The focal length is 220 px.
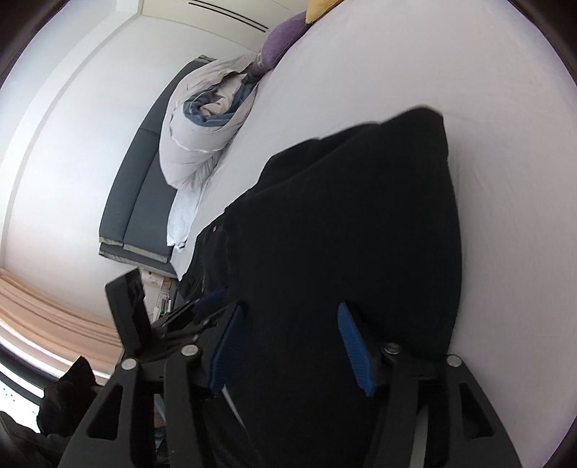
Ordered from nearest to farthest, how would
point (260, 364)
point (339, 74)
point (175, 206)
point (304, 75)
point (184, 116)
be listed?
1. point (260, 364)
2. point (339, 74)
3. point (304, 75)
4. point (184, 116)
5. point (175, 206)

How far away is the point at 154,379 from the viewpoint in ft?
0.200

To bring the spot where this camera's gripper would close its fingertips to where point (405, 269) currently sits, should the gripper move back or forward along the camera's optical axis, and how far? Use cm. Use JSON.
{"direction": "back", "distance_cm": 2.3}

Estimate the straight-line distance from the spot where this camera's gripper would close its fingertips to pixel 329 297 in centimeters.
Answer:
3.2

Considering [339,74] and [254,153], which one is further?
[254,153]

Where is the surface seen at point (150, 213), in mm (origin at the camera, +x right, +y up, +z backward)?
(-1013, 263, -1374)

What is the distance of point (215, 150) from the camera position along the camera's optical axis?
2.547ft

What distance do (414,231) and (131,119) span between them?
2190mm

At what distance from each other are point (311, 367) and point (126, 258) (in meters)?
1.707

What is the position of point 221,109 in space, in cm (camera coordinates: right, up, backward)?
(-25.8, 54.0, -69.6)

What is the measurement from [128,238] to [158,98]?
1192 millimetres

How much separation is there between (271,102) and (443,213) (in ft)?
1.980

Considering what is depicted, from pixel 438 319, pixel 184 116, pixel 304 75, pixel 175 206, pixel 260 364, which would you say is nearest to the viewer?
pixel 438 319

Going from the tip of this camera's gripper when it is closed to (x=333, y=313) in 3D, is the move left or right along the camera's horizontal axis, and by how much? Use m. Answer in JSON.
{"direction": "right", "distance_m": 0.029}

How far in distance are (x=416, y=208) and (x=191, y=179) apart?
1067 millimetres

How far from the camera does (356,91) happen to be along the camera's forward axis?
20.9 cm

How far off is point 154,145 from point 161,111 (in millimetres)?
326

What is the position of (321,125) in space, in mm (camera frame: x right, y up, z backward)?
(44, 163, -254)

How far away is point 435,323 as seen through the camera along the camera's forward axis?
8.7 cm

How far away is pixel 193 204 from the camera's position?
1.092 m

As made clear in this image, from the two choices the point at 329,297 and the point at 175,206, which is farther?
the point at 175,206

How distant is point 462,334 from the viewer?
0.256 ft

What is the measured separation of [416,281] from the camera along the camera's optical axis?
100mm

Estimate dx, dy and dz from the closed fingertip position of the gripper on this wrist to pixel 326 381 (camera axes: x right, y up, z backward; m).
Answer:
(0.025, -0.054, 0.000)

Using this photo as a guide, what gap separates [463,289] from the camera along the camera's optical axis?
0.284 ft

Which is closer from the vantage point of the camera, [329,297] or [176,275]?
[329,297]

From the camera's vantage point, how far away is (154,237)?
140.6 cm
